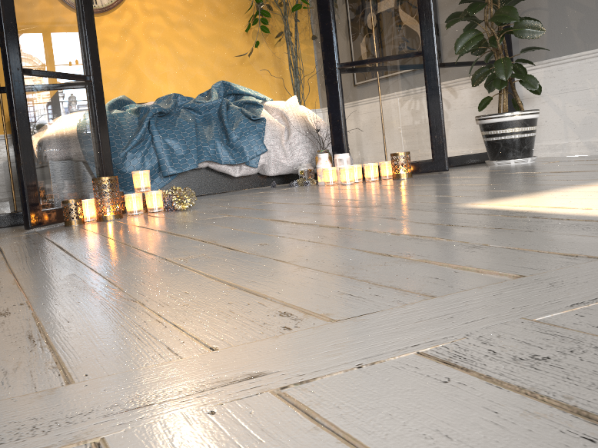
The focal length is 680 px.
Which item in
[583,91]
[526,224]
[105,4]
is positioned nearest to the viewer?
[526,224]

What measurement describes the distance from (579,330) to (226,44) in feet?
19.6

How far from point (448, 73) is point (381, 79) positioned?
0.68 meters

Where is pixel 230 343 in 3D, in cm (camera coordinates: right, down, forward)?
(-8, 14, 80)

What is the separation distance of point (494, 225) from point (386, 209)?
62cm

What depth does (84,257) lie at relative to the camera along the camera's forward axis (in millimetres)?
1762

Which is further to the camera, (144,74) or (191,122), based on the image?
(144,74)

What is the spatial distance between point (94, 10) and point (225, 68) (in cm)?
127

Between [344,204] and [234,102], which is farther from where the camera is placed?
[234,102]

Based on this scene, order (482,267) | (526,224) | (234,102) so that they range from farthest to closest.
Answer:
(234,102)
(526,224)
(482,267)

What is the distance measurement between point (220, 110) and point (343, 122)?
79cm

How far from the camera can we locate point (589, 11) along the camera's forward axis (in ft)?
12.6

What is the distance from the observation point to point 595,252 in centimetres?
110

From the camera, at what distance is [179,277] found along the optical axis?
130 centimetres

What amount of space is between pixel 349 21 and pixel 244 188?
3.87 feet

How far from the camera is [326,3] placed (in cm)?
378

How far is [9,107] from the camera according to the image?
8.87 ft

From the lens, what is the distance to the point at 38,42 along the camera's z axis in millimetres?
2873

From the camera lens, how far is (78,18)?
315 centimetres

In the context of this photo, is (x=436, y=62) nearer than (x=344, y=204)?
No

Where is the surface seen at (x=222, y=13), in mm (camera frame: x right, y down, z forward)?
(-720, -1982, 6305)

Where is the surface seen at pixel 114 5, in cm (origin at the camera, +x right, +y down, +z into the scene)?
(-161, -190, 582)

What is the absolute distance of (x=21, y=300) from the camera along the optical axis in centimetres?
121
